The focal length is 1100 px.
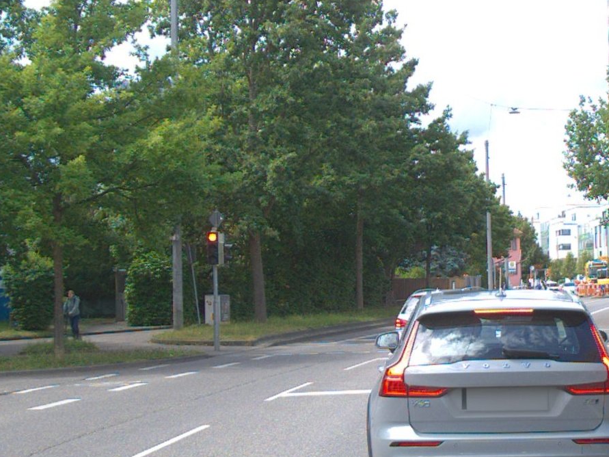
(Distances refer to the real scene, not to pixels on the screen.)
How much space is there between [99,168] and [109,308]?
29.3 m

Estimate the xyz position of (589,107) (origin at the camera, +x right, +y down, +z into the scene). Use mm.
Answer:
(10904, -4483, 41720)

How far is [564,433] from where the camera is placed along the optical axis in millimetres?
6586

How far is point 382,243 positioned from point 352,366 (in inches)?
1291

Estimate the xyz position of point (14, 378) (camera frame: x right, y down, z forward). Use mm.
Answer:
(-6097, 3042, 24199)

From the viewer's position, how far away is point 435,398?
6797 millimetres

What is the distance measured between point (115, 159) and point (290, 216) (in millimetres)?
18802

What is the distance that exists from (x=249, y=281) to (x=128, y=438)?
37212 mm

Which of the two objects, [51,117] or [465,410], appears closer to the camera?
[465,410]

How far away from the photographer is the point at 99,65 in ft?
97.1

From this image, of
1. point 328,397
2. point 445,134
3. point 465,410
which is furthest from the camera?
point 445,134

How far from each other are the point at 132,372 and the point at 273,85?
1644 cm

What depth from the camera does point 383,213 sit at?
173 feet

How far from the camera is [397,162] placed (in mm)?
49248

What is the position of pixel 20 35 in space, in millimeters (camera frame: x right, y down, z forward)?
(-7057, -4568, 29065)

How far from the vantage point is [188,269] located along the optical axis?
152 feet

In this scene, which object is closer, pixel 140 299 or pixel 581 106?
pixel 581 106

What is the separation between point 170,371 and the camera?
2478cm

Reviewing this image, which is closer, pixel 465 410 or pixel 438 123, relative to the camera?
pixel 465 410

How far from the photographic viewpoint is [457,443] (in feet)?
22.0

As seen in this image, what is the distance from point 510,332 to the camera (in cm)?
846

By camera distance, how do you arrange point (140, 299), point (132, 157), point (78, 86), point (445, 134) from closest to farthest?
point (78, 86), point (132, 157), point (140, 299), point (445, 134)

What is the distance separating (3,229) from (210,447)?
19.4 metres
